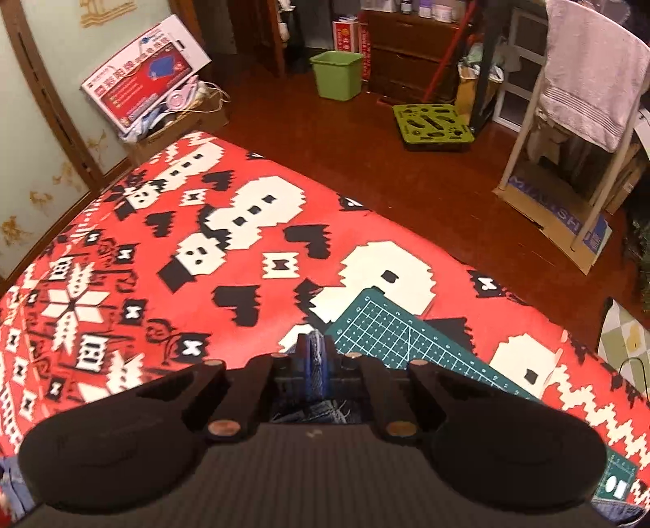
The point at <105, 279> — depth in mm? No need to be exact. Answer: It's roughly 233 mm from the lens.
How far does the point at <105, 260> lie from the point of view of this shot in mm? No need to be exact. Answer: Close to 246 mm.
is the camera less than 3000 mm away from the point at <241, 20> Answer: yes
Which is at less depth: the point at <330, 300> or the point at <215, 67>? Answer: That would be the point at <330, 300>.
